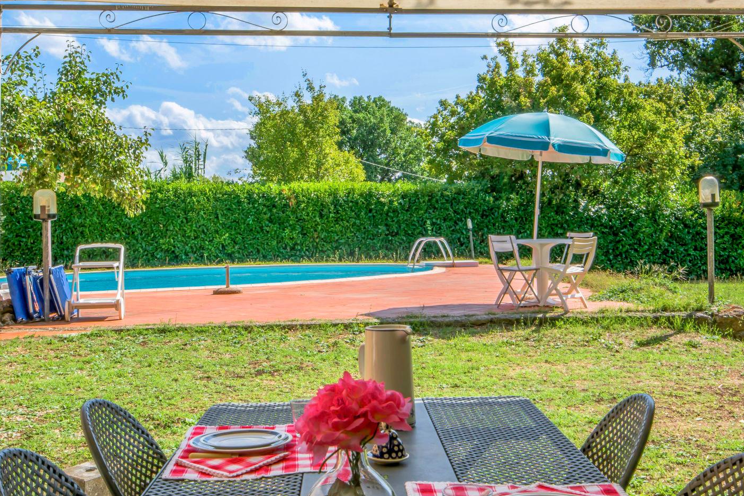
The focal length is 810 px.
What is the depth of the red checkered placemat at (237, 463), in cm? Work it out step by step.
Edge pixels: (165, 466), (333, 464)
True size: about 37.3 cm
Size in the image = sqrt((333 - 165)^2 + (466 - 464)^2) = 168 px
Depth = focal length * true size / size in the image = 810 * 37.3 / 168 = 179.8 cm
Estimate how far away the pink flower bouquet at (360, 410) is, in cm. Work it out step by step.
Edge pixels: (294, 427), (411, 427)
True size: about 18.1 cm
Size in the image = 411 - 294 = 117 px
Depth = focal length * true size / size in the image = 810 * 18.1 / 117 = 125.3 cm
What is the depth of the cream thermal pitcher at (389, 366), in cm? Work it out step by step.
Edge pixels: (404, 324), (404, 397)
True size: about 17.5 cm
Size in the image = 397 - 324 = 73 px
Depth = focal length * true size / size in the image = 810 * 17.5 / 73 = 194.2 cm
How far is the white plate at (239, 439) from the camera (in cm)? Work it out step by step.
Edge pixels: (188, 441), (290, 441)
True size: about 24.3 cm
Size in the image = 290 - 188 = 102 px
Depth = focal length * true size / size in the image = 810 * 24.3 / 102 = 193.0 cm
